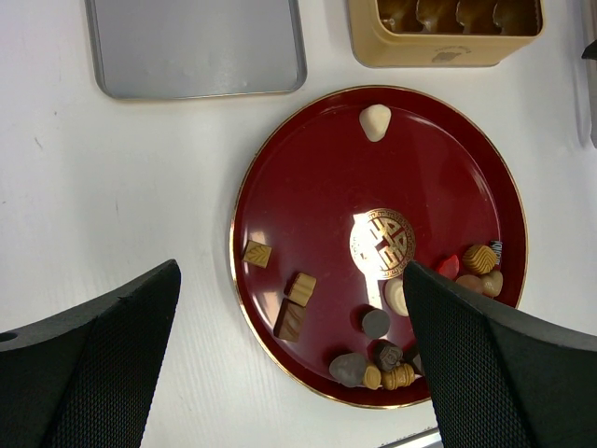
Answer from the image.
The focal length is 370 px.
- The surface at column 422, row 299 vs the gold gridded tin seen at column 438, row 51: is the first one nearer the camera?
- Yes
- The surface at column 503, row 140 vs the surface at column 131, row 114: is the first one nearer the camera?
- No
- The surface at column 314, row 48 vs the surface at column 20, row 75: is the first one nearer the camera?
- No
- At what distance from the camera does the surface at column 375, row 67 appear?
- 14.6 inches
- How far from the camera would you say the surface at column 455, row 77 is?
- 15.5 inches
